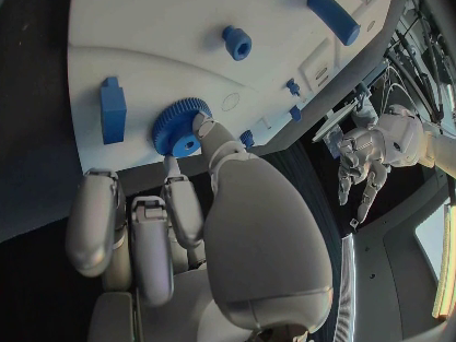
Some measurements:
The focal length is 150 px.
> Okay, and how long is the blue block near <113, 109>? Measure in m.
about 0.03 m
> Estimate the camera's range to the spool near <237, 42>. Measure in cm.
about 6 cm
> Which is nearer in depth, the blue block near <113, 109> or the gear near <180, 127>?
the blue block
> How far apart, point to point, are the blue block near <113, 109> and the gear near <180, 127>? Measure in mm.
about 64 mm
